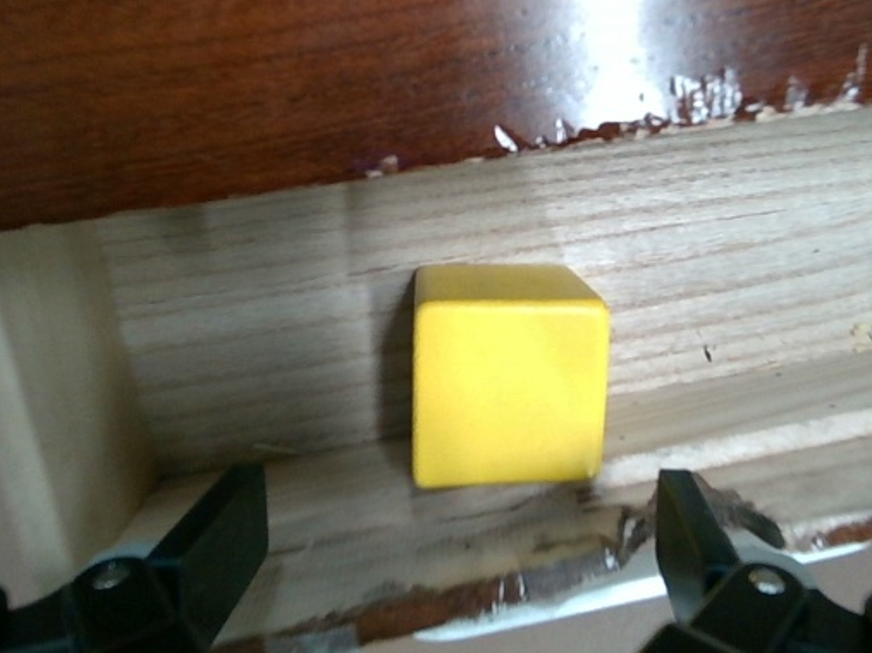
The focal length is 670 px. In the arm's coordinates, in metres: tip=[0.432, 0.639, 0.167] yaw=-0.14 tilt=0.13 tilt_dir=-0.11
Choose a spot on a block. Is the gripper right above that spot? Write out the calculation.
Block: pixel (513, 339)
Where the gripper would land: (465, 472)
Offset right in the image ≈ 0.012 m
Offset up in the image ≈ 0.035 m
Image right, in the arm's axes = (cos(yaw), sin(yaw)) = (cos(-0.14), sin(-0.14)) = (0.990, -0.140)
Image up, in the arm's axes = (-sin(yaw), cos(yaw)) = (0.140, 0.990)
Move = offset right * image right + offset up * image up = 0.012 * (0.990, -0.140) + 0.035 * (0.140, 0.990) = (0.017, 0.033) m
New position = tip + move = (0.432, 0.639) + (0.017, 0.033) = (0.449, 0.672) m
Distance to move = sqrt(0.017^2 + 0.033^2) = 0.037 m
Lined up (within 0.02 m)? 0.037 >= 0.02, so no
